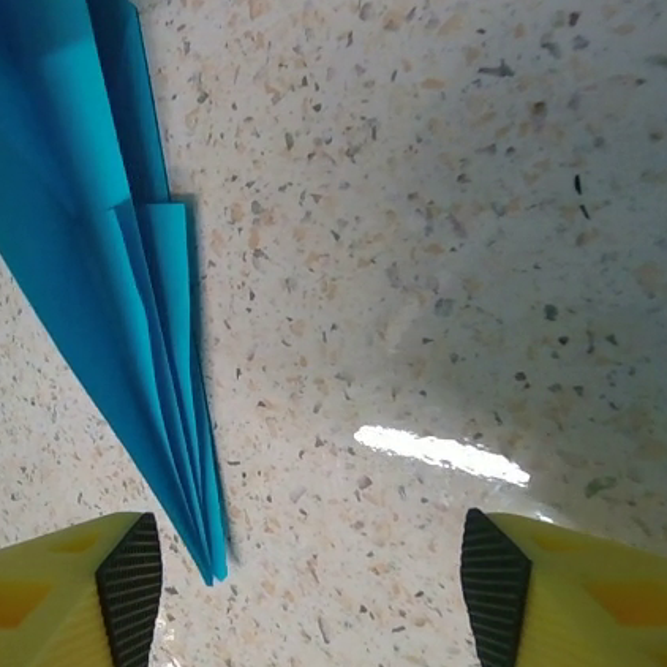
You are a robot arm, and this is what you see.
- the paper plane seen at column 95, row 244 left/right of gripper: Left
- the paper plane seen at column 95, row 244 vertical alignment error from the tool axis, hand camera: 1.9 cm up
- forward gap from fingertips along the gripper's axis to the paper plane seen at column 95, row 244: 7.9 cm
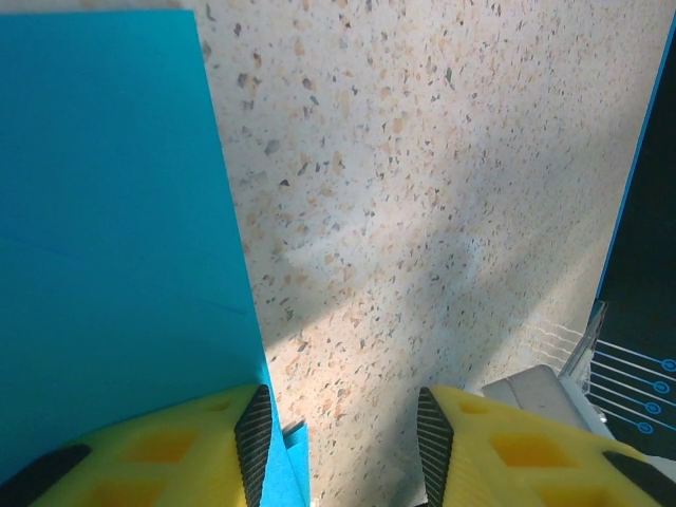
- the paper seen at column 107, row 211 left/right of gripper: Left
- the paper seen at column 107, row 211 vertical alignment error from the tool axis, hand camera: 5.1 cm up
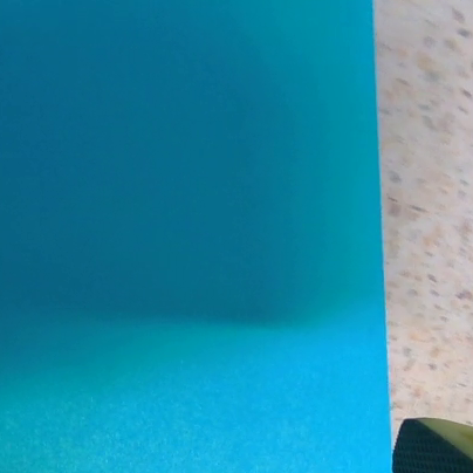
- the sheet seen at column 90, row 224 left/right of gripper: Left
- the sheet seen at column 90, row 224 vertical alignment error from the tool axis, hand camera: 3.9 cm up
